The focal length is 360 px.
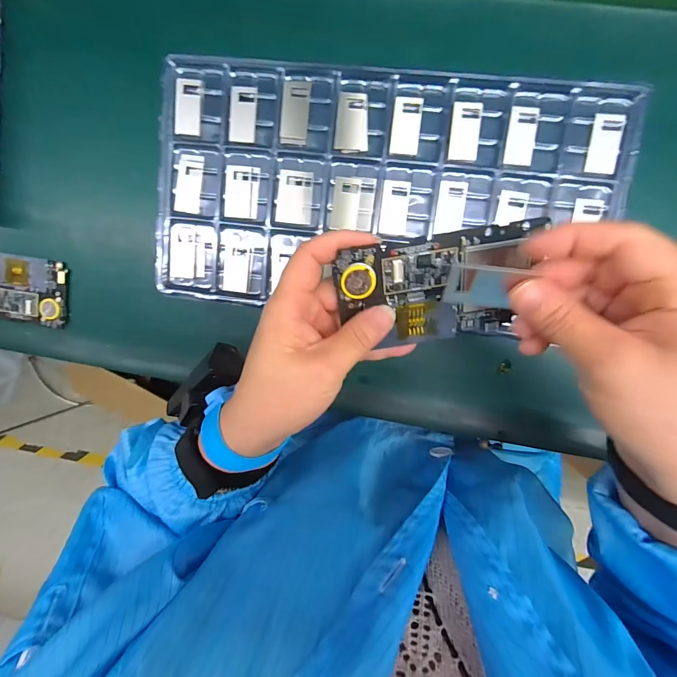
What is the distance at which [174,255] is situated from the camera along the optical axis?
0.334 metres

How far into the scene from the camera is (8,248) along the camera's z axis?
35.1 cm

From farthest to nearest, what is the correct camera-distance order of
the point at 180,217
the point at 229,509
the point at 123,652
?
the point at 180,217, the point at 229,509, the point at 123,652

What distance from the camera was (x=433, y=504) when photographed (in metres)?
0.235

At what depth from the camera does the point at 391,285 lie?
21.3 cm

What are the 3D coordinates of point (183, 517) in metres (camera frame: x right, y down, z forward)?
(-0.103, 0.119, 0.240)

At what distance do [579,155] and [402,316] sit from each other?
0.707 ft

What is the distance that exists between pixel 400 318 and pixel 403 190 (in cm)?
14.4

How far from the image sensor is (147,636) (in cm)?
17.3

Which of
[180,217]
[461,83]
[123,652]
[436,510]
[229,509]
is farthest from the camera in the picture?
[180,217]

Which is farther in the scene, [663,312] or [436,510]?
[436,510]

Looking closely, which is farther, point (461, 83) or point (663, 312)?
point (461, 83)

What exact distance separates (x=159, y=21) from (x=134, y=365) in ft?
0.996

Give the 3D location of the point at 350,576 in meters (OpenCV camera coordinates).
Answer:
(0.007, 0.128, 0.194)

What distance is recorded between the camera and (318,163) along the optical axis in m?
0.309

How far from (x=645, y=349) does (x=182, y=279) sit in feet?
1.116

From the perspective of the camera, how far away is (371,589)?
187 mm

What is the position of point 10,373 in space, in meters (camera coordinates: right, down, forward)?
(-0.613, 0.065, 0.673)

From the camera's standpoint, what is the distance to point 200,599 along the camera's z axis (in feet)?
0.621

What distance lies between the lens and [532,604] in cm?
18.2

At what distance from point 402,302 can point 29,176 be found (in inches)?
15.03

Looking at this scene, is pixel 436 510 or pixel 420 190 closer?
pixel 436 510

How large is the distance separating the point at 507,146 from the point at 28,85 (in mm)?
429
